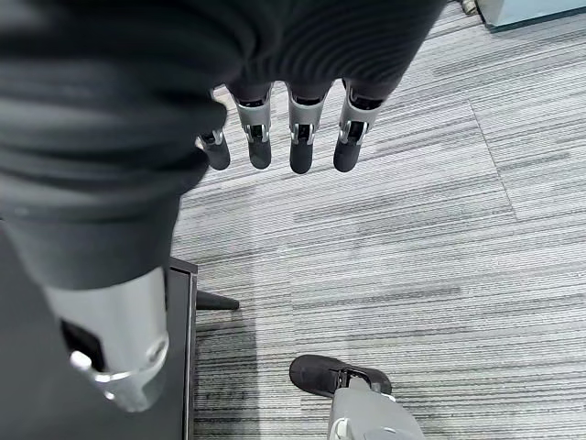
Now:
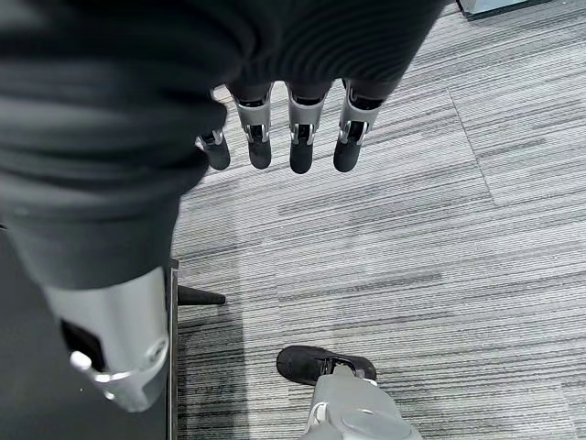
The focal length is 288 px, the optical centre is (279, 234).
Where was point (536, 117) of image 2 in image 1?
[560, 131]
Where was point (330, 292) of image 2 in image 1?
[345, 302]
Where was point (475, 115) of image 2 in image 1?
[497, 128]
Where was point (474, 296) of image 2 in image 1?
[495, 312]
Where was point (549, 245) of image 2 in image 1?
[573, 261]
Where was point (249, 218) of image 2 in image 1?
[264, 224]
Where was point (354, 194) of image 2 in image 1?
[372, 204]
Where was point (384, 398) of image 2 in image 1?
[403, 414]
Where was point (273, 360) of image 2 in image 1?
[286, 369]
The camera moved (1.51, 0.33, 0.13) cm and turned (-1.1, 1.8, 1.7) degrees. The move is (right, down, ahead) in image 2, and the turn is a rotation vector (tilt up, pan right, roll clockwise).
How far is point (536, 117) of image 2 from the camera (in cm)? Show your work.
Match in image 1: (560, 131)
Lens distortion: small
Corrected for the turn = (560, 131) rotated by (1.1, -1.8, -1.7) degrees = (542, 120)
Parallax in x = 542 − 536 = 6 px, too small to triangulate
Estimated depth ≈ 61.3 cm
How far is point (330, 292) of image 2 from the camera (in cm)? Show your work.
Match in image 1: (345, 302)
Lens distortion: small
Corrected for the turn = (345, 302) rotated by (1.1, -1.8, -1.7) degrees = (337, 294)
Parallax in x = 337 − 330 = 7 px, too small to triangulate
Estimated depth ≈ 61.4 cm
